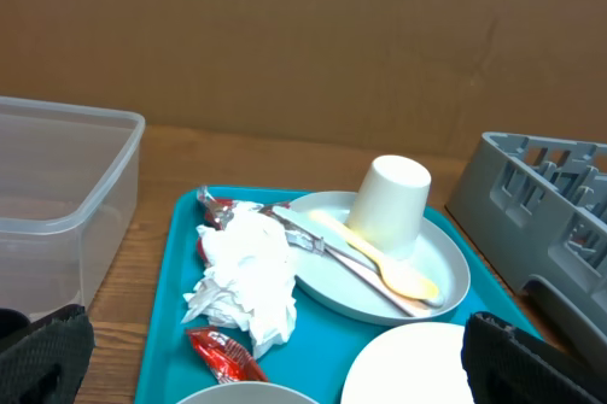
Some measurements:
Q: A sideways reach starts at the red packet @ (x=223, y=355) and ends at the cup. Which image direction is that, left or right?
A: Right.
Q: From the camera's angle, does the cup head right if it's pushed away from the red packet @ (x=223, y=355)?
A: Yes.
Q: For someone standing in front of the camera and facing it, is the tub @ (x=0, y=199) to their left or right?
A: Right.
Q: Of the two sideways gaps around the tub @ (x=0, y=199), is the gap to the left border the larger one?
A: No.
